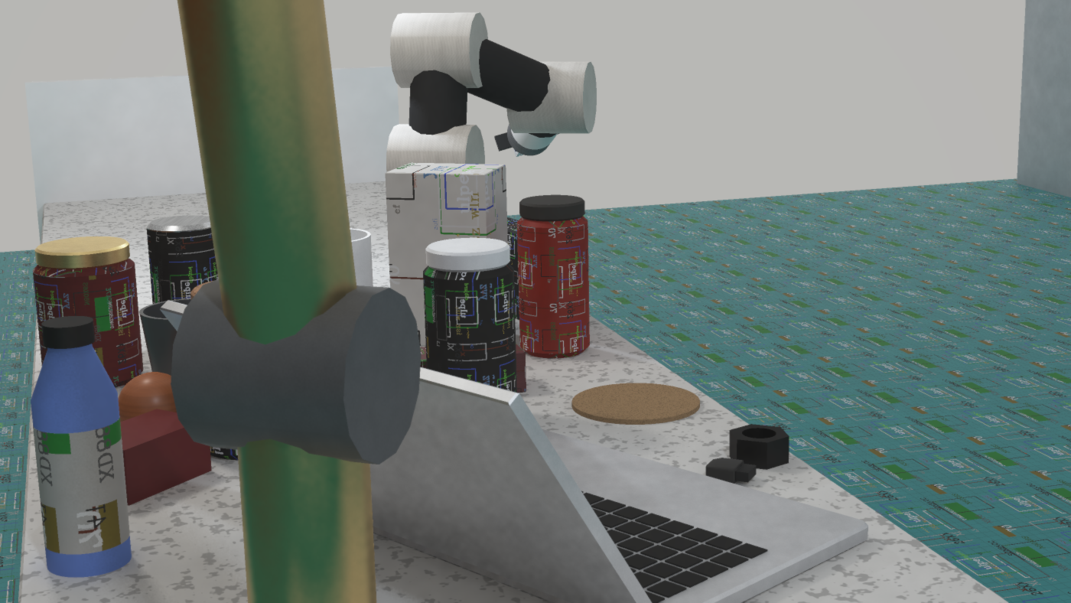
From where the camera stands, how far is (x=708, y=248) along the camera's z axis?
5.258m

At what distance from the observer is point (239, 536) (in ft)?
3.309

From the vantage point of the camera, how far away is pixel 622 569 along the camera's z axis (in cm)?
80.6

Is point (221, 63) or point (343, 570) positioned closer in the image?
point (221, 63)

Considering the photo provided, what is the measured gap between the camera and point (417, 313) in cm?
146.7

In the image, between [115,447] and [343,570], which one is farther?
[115,447]

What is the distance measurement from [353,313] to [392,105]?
186.9cm

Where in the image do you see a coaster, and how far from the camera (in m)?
(636, 403), 1.262 m

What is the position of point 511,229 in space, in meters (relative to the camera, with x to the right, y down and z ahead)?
(-0.024, -0.073, 1.568)

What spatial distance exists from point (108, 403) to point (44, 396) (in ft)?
0.121

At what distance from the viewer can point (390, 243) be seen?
4.784 ft

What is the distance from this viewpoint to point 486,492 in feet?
2.729

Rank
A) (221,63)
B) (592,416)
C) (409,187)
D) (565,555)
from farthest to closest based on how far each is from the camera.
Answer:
(409,187) → (592,416) → (565,555) → (221,63)

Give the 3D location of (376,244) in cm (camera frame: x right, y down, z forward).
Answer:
(-20.2, -7.2, 197.6)

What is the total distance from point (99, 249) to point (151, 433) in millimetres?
292

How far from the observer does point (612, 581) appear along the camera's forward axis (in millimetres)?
816

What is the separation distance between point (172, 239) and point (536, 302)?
0.342m

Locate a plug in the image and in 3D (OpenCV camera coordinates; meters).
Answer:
[730,470], at (0.136, 0.117, 1.081)

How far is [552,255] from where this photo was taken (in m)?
1.392
